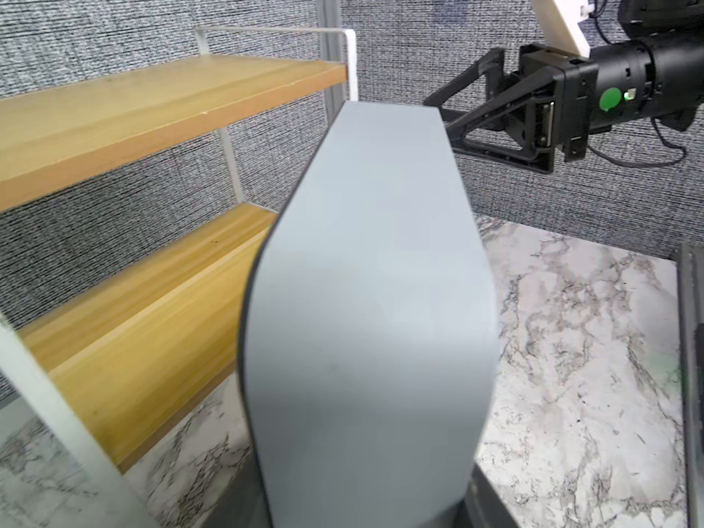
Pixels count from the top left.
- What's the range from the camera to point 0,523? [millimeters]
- 362 mm.
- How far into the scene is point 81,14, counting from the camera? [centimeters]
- 46.9 cm.
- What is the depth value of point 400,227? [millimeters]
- 68 mm.
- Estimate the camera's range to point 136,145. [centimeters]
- 18.5 cm.
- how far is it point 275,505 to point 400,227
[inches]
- 2.2 in.
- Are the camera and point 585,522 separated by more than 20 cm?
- Yep.
